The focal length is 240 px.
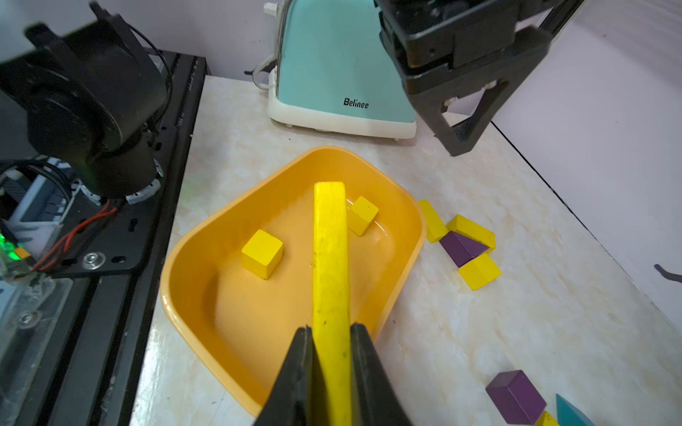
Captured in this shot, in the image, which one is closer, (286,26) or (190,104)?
(286,26)

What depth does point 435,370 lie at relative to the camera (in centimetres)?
24.3

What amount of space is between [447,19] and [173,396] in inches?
11.14

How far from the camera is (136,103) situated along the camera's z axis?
187mm

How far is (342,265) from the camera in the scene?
97mm

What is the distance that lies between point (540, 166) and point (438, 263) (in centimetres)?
45.9

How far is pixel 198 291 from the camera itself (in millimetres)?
215

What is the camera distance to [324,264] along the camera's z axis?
0.097 meters

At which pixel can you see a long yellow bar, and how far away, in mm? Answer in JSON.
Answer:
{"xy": [329, 251], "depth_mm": 99}

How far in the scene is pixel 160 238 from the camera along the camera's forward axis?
24.7 cm

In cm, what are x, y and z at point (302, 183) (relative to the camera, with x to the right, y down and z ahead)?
(-3.8, -2.6, 30.8)

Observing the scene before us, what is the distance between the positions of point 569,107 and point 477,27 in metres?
0.628

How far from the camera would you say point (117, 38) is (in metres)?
0.177

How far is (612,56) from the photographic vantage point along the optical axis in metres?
0.458

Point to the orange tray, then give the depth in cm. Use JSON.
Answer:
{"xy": [251, 321], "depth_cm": 22.1}

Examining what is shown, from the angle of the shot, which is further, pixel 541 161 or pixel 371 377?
pixel 541 161

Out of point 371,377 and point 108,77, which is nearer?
point 371,377

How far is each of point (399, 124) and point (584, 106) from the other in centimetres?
41.7

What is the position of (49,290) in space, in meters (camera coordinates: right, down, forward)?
(-0.232, 0.066, 0.196)
